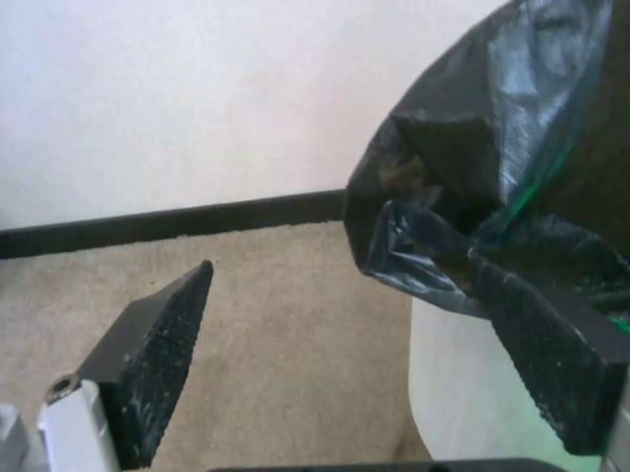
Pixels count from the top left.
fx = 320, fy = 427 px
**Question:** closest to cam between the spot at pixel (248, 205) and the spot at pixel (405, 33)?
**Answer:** spot at pixel (405, 33)

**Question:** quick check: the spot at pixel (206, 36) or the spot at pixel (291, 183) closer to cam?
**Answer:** spot at pixel (206, 36)

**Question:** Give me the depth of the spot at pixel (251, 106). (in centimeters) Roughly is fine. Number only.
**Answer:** 60

